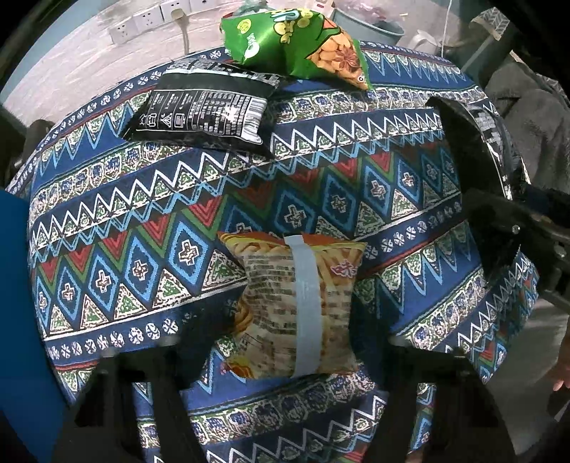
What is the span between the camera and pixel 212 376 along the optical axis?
114mm

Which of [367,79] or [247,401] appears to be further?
[367,79]

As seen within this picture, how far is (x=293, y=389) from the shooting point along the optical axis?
115 mm

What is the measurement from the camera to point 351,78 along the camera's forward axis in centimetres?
13.1

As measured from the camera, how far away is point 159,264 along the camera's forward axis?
0.404 ft

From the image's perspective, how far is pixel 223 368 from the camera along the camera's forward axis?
0.379 ft

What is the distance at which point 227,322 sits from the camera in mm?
123

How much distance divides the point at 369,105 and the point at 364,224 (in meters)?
0.116

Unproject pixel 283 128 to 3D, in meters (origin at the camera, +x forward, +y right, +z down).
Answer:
(0.150, 0.000, -0.085)

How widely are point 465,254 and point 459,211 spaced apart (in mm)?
42

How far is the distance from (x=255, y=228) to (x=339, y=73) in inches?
5.46

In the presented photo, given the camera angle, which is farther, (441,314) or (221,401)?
(441,314)

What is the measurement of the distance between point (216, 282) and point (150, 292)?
0.046 metres

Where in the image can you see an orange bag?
(299, 310)

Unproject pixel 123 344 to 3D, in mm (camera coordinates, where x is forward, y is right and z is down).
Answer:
(106, -109, 71)

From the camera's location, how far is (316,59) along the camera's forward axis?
12.7 cm

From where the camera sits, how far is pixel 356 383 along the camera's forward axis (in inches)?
4.63

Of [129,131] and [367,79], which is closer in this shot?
[129,131]
